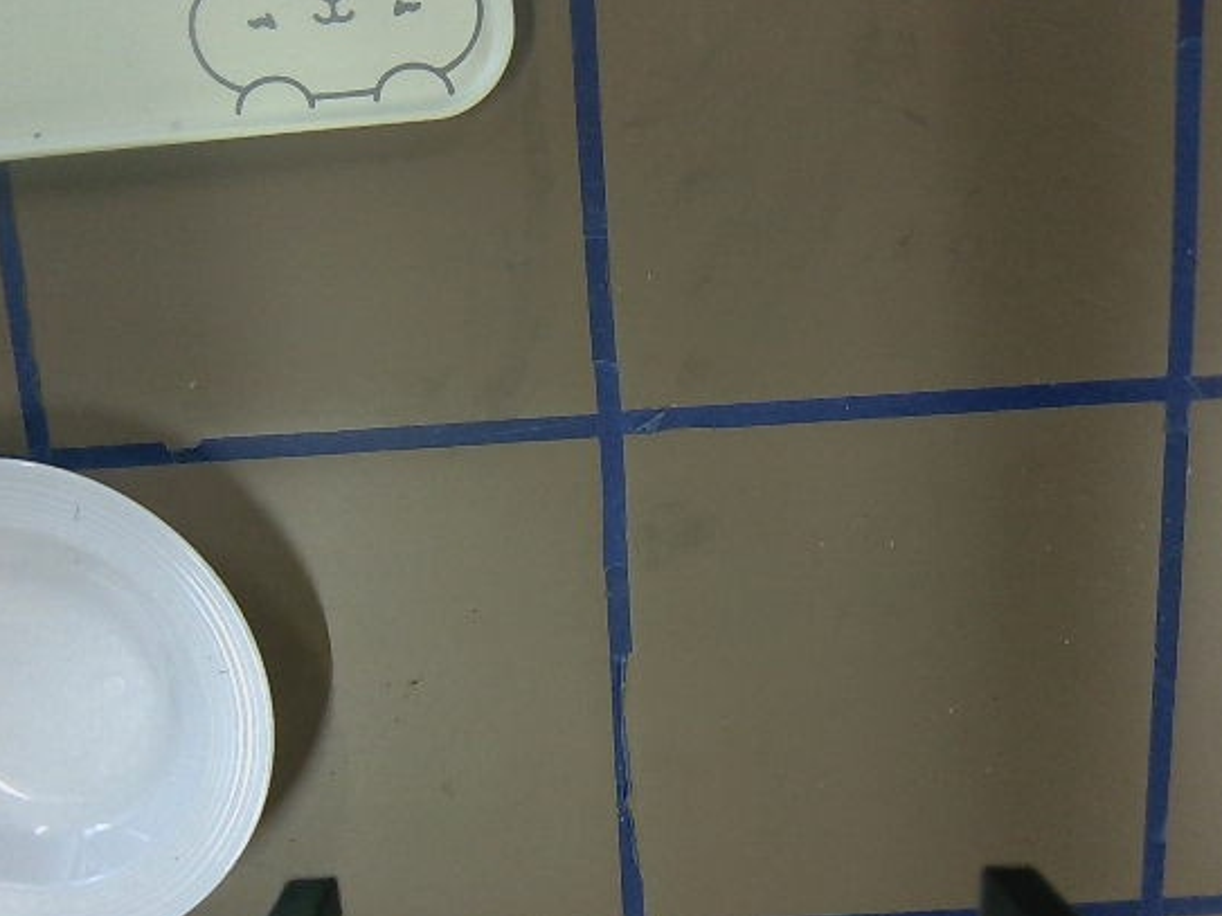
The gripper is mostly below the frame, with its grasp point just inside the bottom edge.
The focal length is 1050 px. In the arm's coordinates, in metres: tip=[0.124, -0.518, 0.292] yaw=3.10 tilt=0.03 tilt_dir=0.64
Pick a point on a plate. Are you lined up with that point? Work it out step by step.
Plate: pixel (64, 698)
Spot straight below the gripper: (619, 562)
Gap right in the picture ~ -0.250 m
Gap up in the picture ~ -0.058 m
Picture right, in the arm's axes = (cos(yaw), sin(yaw)) = (cos(3.10), sin(3.10)) = (-0.999, 0.042)
Picture up, in the arm's axes = (-sin(yaw), cos(yaw)) = (-0.042, -0.999)
Move = gap right * picture right + gap up * picture up = -0.250 * (-0.999, 0.042) + (-0.058) * (-0.042, -0.999) = (0.252, 0.047) m
New position = tip + move = (0.124, -0.518) + (0.252, 0.047) = (0.376, -0.471) m
Length of the move = sqrt(0.252**2 + 0.047**2) = 0.256 m
Lined up (within 0.02 m)? 0.256 >= 0.02, so no
